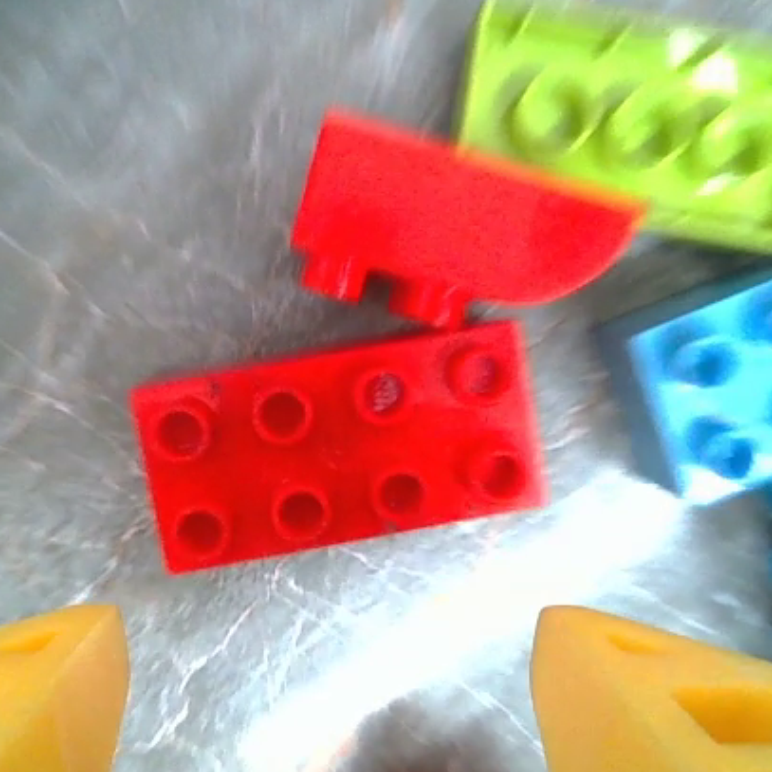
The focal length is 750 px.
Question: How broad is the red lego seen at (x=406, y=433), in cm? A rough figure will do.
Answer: Around 3 centimeters

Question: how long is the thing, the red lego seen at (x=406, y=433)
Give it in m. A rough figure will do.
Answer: Around 0.06 meters

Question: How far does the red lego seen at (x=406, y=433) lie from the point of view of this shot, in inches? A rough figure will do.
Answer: Around 5 inches

